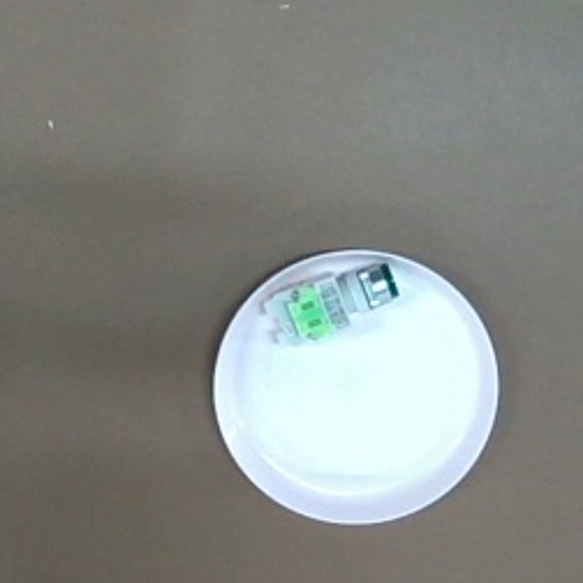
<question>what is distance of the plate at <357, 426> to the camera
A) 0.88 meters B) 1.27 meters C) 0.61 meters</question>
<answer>C</answer>
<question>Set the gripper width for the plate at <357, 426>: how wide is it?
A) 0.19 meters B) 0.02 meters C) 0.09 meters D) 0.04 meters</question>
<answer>A</answer>
